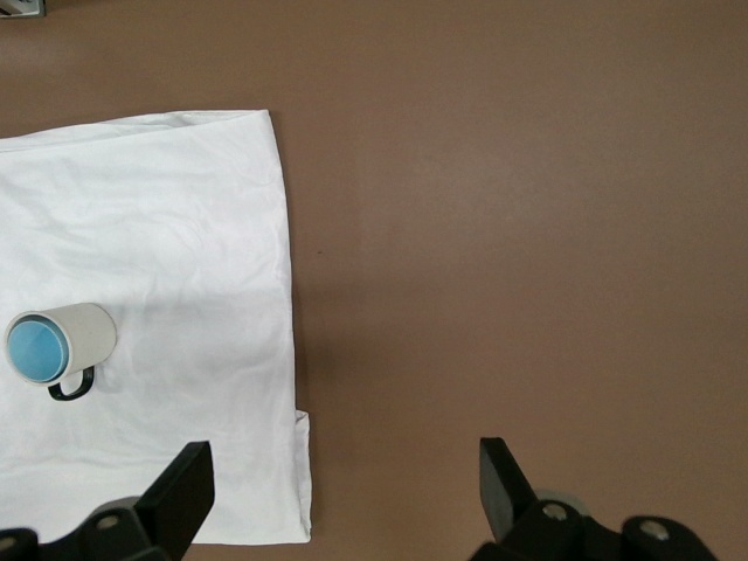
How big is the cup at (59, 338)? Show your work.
Physical size ≈ 10.9 cm
Opposite edges: (33, 383), (80, 304)
Size in the image = √((80 - 33)² + (383 - 304)²) = 92 px
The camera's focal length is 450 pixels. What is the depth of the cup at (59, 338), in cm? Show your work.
Distance from the camera = focal length × physical size / size in the image = 450 × 10.9 / 92 = 53.3 cm
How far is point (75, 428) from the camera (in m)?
0.645
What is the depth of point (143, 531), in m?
0.108
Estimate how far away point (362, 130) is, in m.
0.588
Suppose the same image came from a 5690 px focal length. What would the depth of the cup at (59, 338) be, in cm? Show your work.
Distance from the camera = focal length × physical size / size in the image = 5690 × 10.9 / 92 = 674.1 cm
